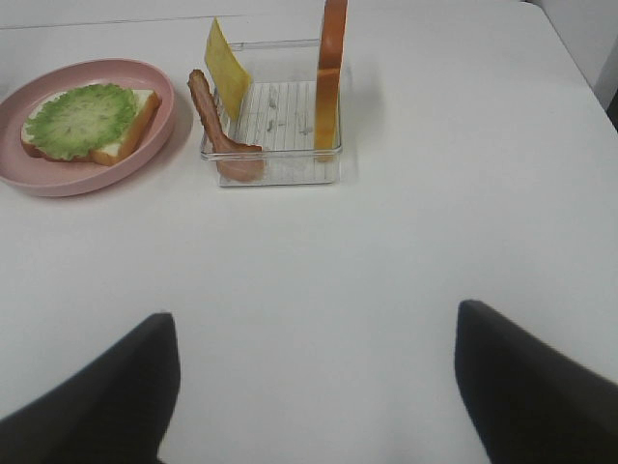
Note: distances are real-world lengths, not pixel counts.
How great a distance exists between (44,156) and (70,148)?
0.035m

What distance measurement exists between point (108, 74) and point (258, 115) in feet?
0.654

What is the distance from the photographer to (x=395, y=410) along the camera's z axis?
334 mm

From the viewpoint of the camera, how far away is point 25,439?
2.68 inches

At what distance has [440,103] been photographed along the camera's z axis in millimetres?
542

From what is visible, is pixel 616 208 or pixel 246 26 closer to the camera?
pixel 616 208

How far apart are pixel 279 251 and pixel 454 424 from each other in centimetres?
19.3

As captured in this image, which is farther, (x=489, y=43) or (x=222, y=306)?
(x=489, y=43)

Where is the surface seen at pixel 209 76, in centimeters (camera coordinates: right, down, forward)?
(-12.4, -17.1, 60.3)

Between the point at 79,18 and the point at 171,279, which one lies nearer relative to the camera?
the point at 171,279

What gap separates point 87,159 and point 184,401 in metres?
0.283

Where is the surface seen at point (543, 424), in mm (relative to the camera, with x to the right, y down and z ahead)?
(39, 35, 82)

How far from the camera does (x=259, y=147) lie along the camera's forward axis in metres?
0.498

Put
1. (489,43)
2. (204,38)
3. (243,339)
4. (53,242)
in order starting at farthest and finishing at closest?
1. (204,38)
2. (489,43)
3. (53,242)
4. (243,339)

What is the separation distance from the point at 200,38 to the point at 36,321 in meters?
0.426

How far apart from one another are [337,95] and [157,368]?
0.366m

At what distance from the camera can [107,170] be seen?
18.39 inches

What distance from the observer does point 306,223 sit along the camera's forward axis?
44.6 cm

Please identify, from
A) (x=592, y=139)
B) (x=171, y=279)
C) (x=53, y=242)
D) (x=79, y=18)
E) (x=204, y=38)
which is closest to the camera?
(x=171, y=279)

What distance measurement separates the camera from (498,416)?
99 mm

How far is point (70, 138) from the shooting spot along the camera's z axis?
50.4cm

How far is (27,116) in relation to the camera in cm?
55.7

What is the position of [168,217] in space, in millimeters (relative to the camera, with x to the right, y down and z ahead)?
(-134, 3, 462)
